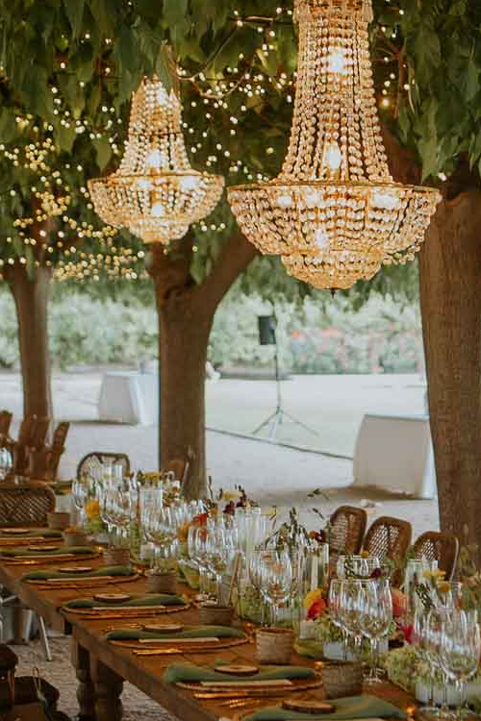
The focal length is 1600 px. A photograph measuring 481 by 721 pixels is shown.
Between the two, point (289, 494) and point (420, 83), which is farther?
point (289, 494)

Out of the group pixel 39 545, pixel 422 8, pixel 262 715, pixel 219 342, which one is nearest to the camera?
pixel 262 715

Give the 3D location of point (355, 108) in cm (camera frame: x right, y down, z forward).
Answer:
(39, -87, 550)

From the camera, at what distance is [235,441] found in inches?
1037

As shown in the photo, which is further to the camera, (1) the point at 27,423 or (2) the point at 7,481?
(1) the point at 27,423

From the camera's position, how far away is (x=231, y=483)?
63.0 feet

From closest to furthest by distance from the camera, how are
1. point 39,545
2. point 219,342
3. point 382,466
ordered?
point 39,545, point 382,466, point 219,342

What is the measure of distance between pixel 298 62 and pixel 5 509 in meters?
3.88

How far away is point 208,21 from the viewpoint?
5571 millimetres

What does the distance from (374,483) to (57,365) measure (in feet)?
86.3

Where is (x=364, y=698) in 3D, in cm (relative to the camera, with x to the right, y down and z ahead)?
(32, 87, 410)

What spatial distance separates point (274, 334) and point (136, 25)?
19931 mm

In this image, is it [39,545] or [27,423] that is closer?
[39,545]

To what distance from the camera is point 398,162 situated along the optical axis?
845 centimetres

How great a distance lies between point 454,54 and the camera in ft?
19.2

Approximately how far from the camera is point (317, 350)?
1522 inches

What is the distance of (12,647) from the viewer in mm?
9848

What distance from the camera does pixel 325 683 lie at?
13.8ft

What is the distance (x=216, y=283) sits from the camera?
13260mm

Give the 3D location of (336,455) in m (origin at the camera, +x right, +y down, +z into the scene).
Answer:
(1.38, 1.37, 23.10)

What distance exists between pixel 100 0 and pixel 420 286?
4.30 m

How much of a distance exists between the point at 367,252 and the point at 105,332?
3705 centimetres

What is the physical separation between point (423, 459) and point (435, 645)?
44.1 feet
